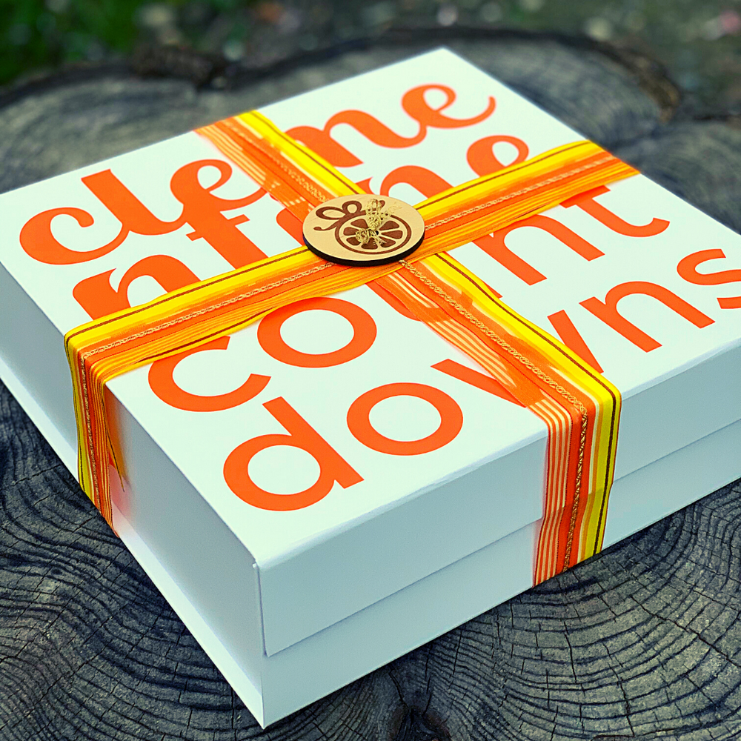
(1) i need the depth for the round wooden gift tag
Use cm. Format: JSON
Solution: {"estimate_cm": 79.4}
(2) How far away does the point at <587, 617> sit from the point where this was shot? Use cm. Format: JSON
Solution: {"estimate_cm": 76.1}
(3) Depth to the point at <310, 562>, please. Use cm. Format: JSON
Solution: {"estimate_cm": 67.6}
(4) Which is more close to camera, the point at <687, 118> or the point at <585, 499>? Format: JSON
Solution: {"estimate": "point at <585, 499>"}
